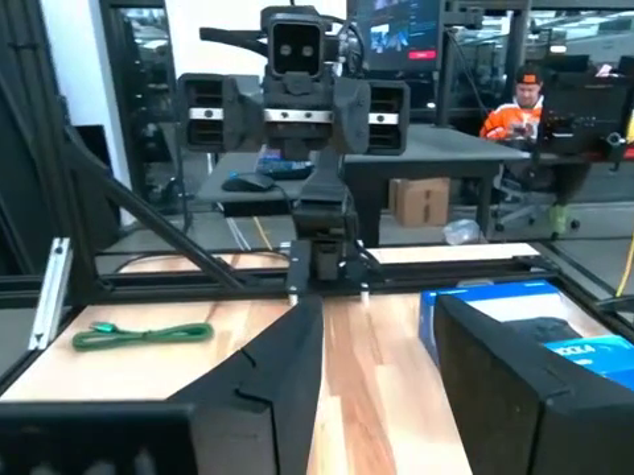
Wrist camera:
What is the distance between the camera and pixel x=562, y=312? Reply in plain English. Looks like 18.8 inches.
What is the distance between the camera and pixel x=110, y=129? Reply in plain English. Looks like 130.7 inches.
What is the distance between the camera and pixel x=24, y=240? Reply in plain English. Looks like 102.8 inches.
